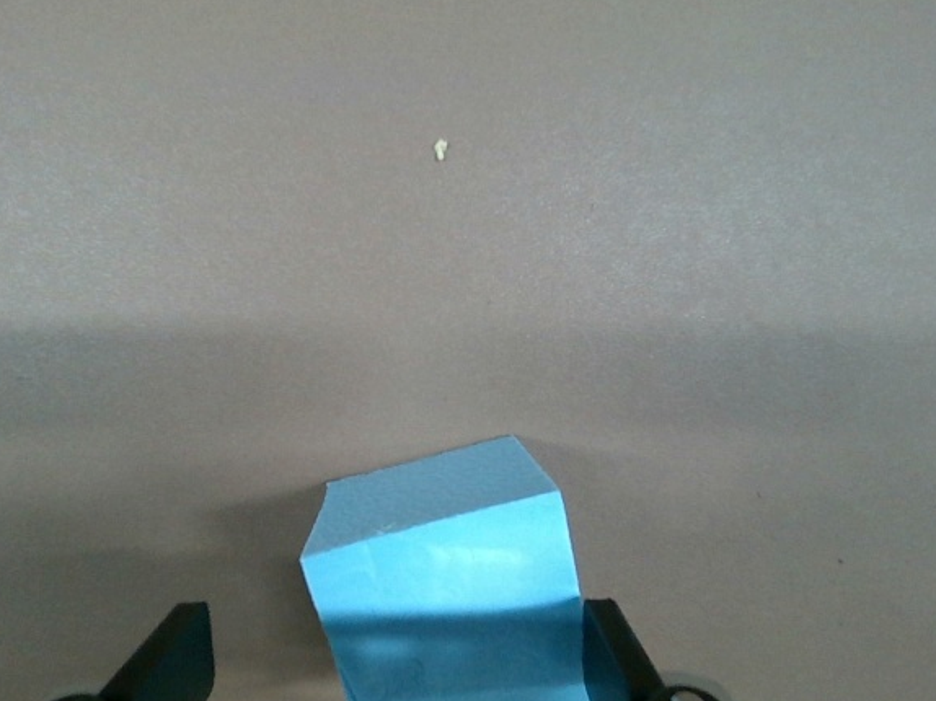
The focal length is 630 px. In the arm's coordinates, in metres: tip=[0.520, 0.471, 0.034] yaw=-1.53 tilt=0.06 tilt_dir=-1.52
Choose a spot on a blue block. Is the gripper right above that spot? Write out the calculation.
Blue block: pixel (437, 559)
Going straight down, the gripper lands at: (397, 612)
Error right in the picture ≈ 0.010 m
Error up in the picture ≈ 0.024 m
Picture right, in the arm's axes = (cos(yaw), sin(yaw)) = (cos(-1.53), sin(-1.53)) = (0.041, -0.999)
Picture up, in the arm's axes = (-sin(yaw), cos(yaw)) = (0.999, 0.041)
Move = error right × picture right + error up × picture up = 0.010 × (0.041, -0.999) + 0.024 × (0.999, 0.041) = (0.024, -0.009) m
New position = tip + move = (0.520, 0.471) + (0.024, -0.009) = (0.544, 0.462) m
Length of the move = √(0.024² + (-0.009)²) = 0.026 m
Lined up (within 0.02 m)? 0.026 ≥ 0.02, so no
